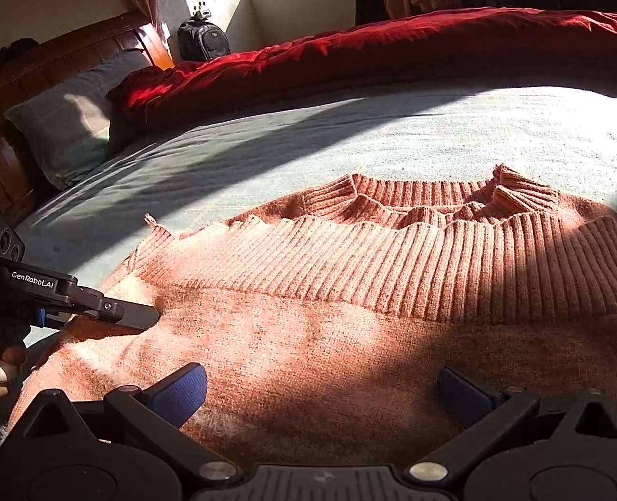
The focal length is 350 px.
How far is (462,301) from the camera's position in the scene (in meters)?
0.16

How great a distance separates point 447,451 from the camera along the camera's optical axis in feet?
0.19

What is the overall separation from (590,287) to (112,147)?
129.1 centimetres

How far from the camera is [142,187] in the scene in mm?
569

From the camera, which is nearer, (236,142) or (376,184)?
(376,184)

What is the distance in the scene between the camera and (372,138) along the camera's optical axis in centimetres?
42.7

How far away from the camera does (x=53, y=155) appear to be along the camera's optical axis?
893 mm

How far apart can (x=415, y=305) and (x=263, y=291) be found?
0.09 m

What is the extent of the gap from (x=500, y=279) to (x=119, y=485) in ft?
0.57

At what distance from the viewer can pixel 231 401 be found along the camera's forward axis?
14.4cm

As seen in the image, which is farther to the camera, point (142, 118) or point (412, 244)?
point (142, 118)

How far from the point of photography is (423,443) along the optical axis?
4.16 inches

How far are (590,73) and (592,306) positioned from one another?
0.68 meters

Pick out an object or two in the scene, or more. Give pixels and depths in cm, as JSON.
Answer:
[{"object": "salmon-pink knit sweater", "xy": [384, 320], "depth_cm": 16.2}, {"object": "red duvet", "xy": [409, 46], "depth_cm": 63.0}, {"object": "grey-green bed sheet", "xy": [384, 147], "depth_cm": 39.3}, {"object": "grey pillow", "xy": [62, 113], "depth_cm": 90.5}]

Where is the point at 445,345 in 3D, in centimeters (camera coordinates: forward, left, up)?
(14.0, -5.8, -4.0)

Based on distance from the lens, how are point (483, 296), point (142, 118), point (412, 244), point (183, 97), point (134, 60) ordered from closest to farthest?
1. point (483, 296)
2. point (412, 244)
3. point (183, 97)
4. point (142, 118)
5. point (134, 60)

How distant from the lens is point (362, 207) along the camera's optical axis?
263 millimetres

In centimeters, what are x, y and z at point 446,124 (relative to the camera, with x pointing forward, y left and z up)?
(41.1, -17.2, 16.4)
